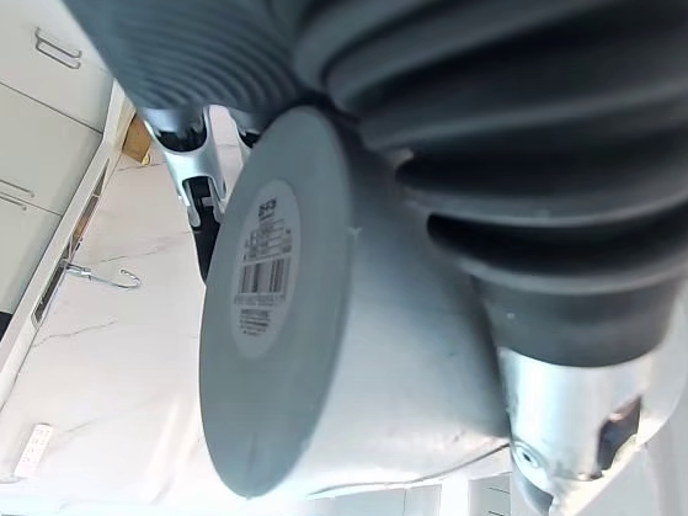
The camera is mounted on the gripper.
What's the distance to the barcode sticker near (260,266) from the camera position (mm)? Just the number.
91
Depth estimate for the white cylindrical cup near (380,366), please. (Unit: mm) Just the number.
67
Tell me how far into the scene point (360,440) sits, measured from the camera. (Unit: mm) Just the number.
67
